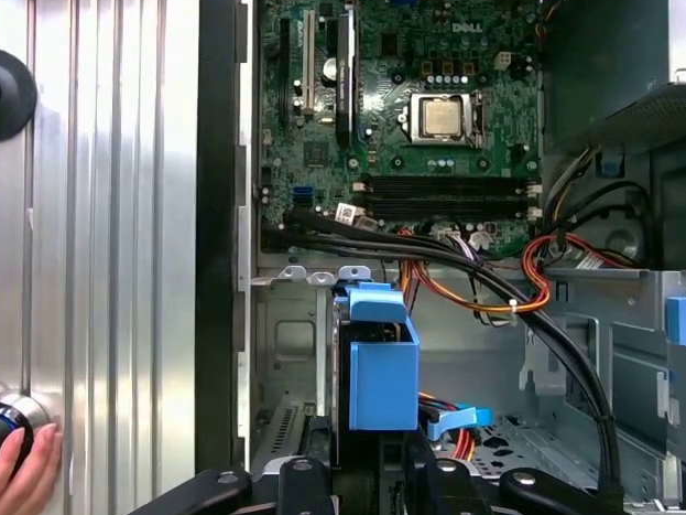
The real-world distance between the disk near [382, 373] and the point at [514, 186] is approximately 30 centimetres.
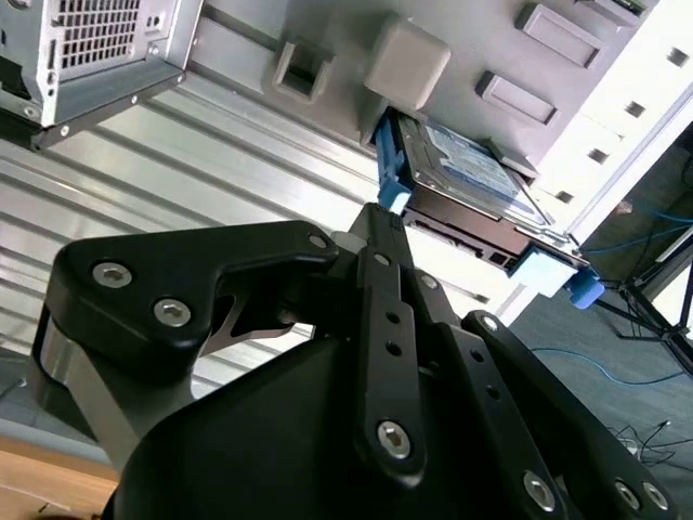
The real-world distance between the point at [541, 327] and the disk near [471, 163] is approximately 140 centimetres.
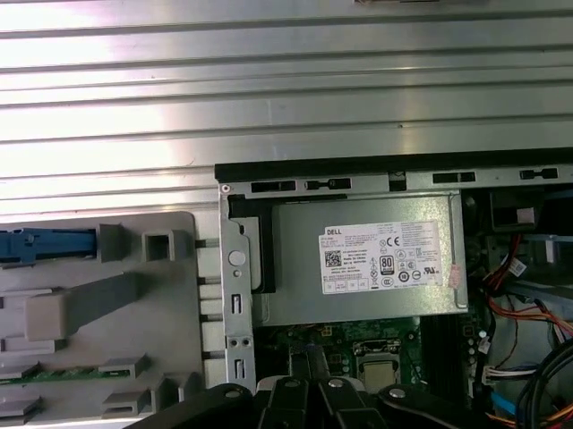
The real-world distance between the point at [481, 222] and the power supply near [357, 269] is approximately 9 centimetres.
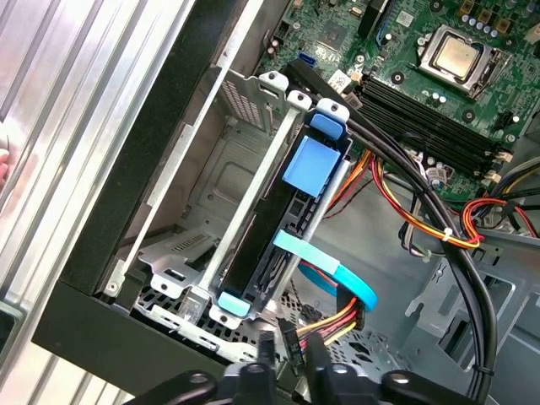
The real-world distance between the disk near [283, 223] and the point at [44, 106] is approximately 30 centimetres.
